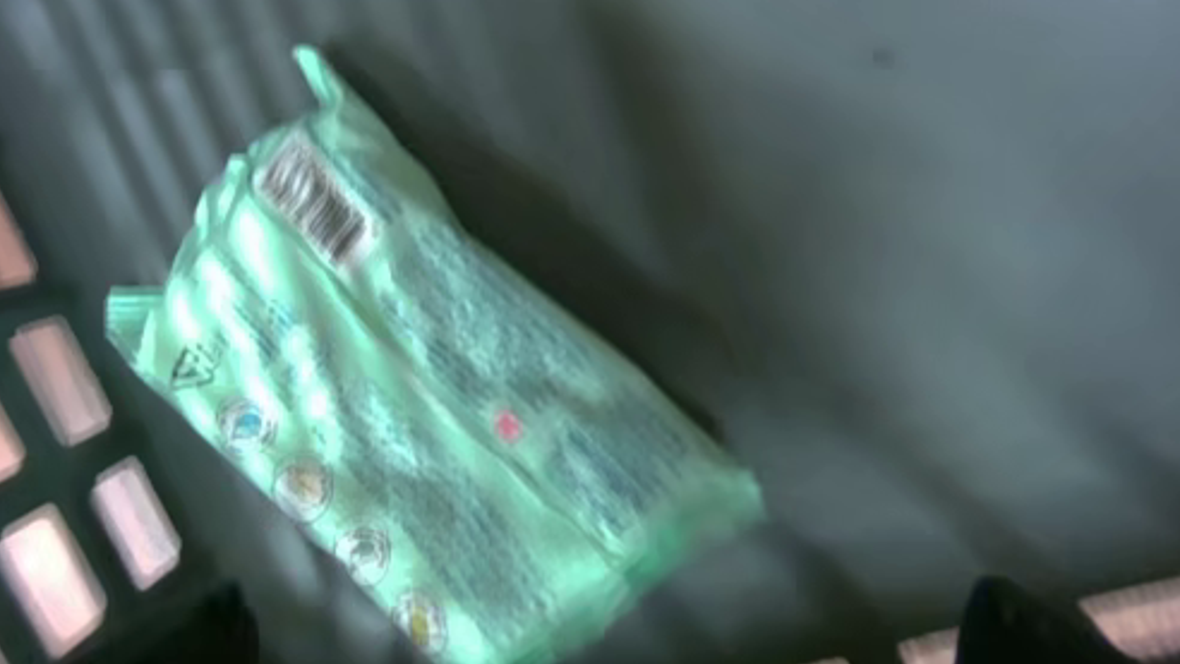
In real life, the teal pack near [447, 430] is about 12.7 centimeters long.
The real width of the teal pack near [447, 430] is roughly 7.2 centimeters.
